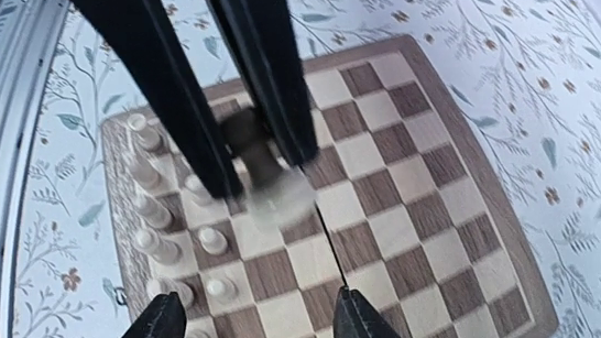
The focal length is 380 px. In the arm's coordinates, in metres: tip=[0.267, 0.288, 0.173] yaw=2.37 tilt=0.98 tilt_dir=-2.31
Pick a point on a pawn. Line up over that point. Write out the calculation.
Pawn: pixel (214, 241)
Going straight down, the gripper lands at: (267, 314)
Gap right in the image ≈ -0.034 m
Gap up in the image ≈ 0.049 m
Image right, in the arm's axes = (cos(yaw), sin(yaw)) = (cos(2.37), sin(2.37)) = (-0.717, 0.697)
Image up, in the arm's axes = (-sin(yaw), cos(yaw)) = (-0.697, -0.717)
Move = gap right × image right + gap up × image up = -0.034 × (-0.717, 0.697) + 0.049 × (-0.697, -0.717) = (-0.010, -0.059) m
Target = tip + move = (0.267, 0.288) + (-0.010, -0.059) = (0.257, 0.229) m
Distance to move = √((-0.010)² + (-0.059)²) = 0.060 m
Lined up to begin with (within 0.02 m)? 0.060 ≥ 0.02, so no
